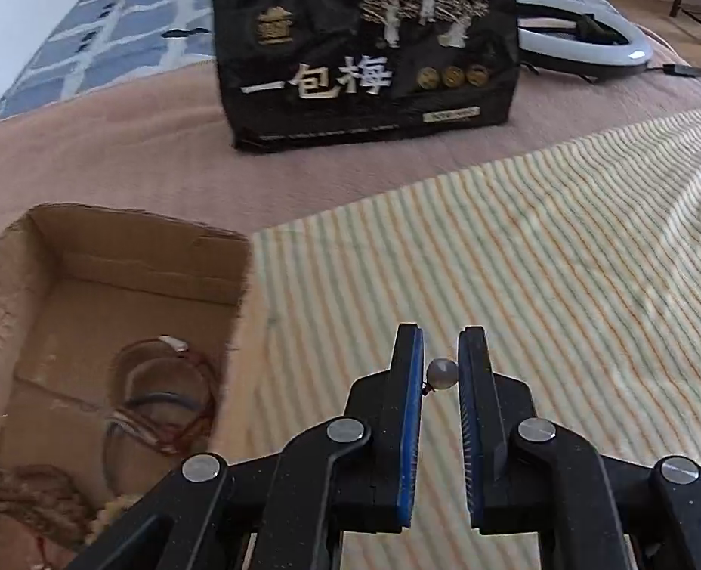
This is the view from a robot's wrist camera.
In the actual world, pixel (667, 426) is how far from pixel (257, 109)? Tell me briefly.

The vector from pixel (667, 426) to pixel (257, 109) has a length of 34.3cm.

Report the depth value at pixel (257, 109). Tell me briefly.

From where the picture was taken, pixel (257, 109) is about 32.8cm away.

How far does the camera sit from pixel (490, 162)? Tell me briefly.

Pixel (490, 162) lies at roughly 32.6cm from the camera.

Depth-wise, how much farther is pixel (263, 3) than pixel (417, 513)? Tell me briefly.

Depth-wise, pixel (263, 3) exceeds pixel (417, 513) by 8.9cm.

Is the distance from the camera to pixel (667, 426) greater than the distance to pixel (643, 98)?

No.

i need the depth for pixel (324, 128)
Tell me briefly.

From where the picture was taken, pixel (324, 128) is about 34.6cm away.

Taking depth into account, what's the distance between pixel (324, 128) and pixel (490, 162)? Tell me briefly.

The straight-line distance between pixel (324, 128) and pixel (490, 162) is 13.0cm.

